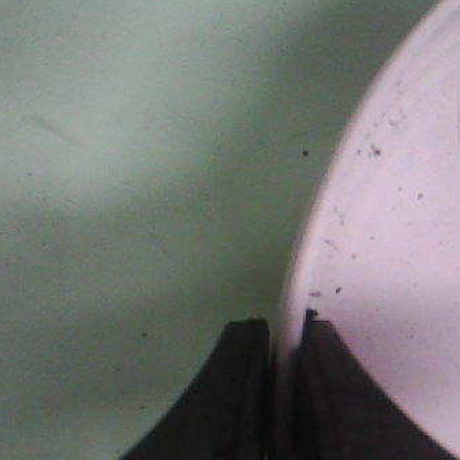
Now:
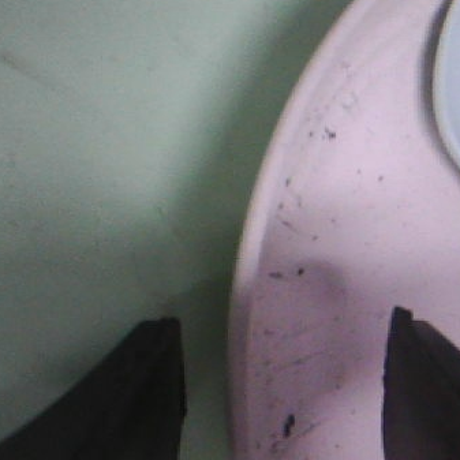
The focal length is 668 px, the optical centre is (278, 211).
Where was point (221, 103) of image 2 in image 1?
[201, 152]
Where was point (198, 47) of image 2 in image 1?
[183, 110]
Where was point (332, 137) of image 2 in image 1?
moved
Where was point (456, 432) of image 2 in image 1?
on the gripper
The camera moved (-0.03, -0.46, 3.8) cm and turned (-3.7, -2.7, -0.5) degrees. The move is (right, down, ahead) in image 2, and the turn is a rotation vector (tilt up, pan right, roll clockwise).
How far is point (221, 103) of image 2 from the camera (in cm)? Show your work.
In image 1: (201, 152)
Lens distortion: small
Corrected for the turn = (201, 152) rotated by (3.7, 2.7, 0.5) degrees = (233, 108)
Parallax in x = 233 - 221 = 12 px
Pixels from centre = 233 - 278 = -45 px
Depth = (focal length × move right - pixels from centre × move ahead) / parallax = (668 × (-0.03) - (-45) × 3.8) / 12 = (-20.04 - (-171)) / 12 = 150.96 / 12 = 12.6 cm
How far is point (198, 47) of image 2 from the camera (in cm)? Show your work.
In image 1: (183, 110)
Lens distortion: small
Corrected for the turn = (183, 110) rotated by (3.7, 2.7, 0.5) degrees = (215, 65)
Parallax in y = 65 - 47 = 18 px
Pixels from centre = 65 - 211 = -146 px
Depth = (focal length × move down - pixels from centre × move ahead) / parallax = (668 × (-0.46) - (-146) × 3.8) / 18 = (-307.28 - (-554.8)) / 18 = 247.52 / 18 = 13.8 cm
